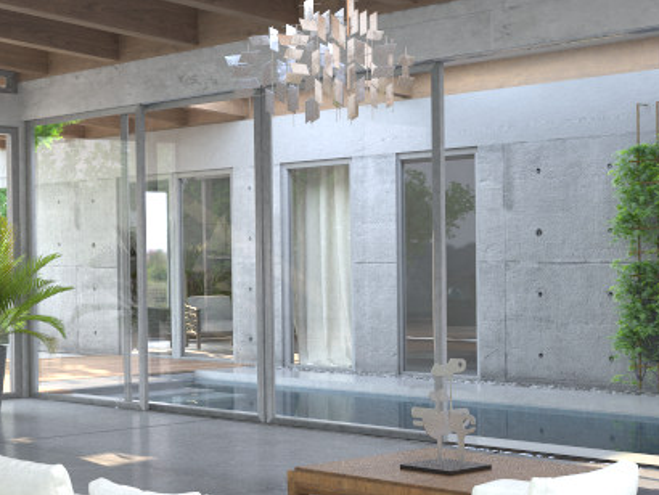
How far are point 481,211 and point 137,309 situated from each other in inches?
171

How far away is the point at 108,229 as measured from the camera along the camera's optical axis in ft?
42.5

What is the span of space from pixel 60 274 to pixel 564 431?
4.95 meters

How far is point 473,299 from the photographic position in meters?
15.5

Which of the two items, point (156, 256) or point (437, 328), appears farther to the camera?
point (156, 256)

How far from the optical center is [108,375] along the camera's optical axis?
1297cm

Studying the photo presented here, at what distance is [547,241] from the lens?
14.8 meters

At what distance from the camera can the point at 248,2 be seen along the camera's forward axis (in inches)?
423

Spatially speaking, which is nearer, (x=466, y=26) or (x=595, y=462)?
(x=595, y=462)

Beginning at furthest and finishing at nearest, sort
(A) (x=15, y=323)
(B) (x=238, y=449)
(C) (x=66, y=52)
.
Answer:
(A) (x=15, y=323) > (C) (x=66, y=52) > (B) (x=238, y=449)

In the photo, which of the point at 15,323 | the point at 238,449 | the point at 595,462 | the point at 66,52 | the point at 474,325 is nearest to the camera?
the point at 595,462

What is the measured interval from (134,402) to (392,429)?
2.98 m

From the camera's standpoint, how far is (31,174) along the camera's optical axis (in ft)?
45.3

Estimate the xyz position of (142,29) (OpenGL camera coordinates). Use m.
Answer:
(-1.52, 1.77, -11.52)

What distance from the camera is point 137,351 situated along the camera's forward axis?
1267 cm

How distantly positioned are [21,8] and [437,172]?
337 centimetres

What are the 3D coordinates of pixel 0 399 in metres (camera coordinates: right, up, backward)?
(-2.92, -1.35, -12.43)

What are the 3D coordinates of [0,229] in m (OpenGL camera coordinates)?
(-2.92, 0.17, -12.48)

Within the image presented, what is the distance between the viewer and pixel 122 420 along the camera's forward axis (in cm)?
1185

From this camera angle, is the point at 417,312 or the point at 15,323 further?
the point at 15,323

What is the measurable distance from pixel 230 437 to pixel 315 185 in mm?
2096

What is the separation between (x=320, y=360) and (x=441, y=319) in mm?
1257

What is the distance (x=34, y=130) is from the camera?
1376 centimetres
